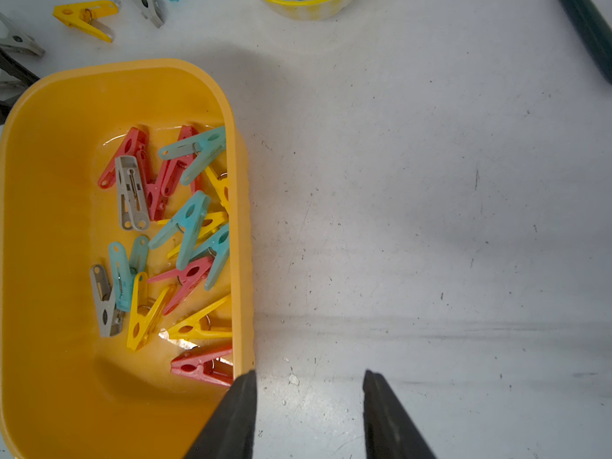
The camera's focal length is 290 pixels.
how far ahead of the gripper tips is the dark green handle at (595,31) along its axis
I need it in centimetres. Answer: Around 18.3 cm
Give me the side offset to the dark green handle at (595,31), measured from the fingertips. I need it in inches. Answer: Right by 7.9 in
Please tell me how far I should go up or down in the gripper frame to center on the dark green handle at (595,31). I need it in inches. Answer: Up by 4.3 in
